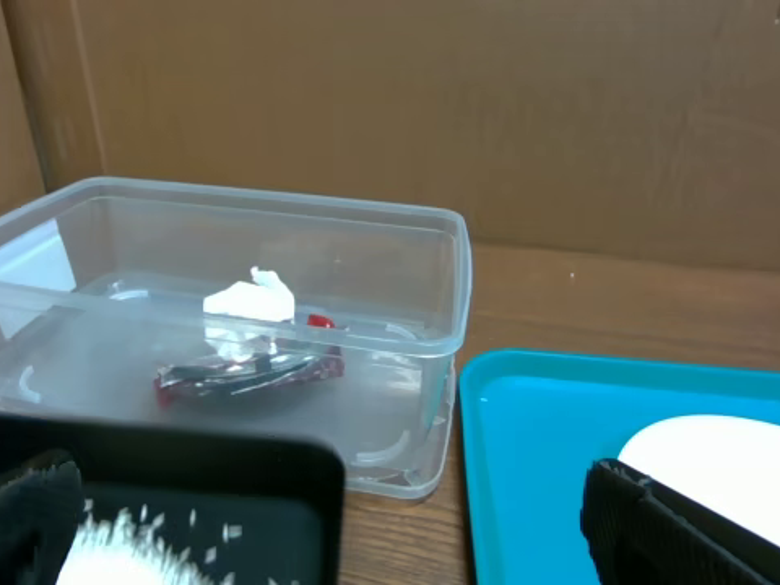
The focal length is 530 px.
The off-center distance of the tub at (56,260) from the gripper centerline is 21.7 centimeters left.
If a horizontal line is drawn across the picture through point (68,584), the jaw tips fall above it.
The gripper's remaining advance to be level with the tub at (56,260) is 30.7 centimeters.
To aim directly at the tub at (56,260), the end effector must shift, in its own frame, down.
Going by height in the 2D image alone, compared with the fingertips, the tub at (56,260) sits higher.
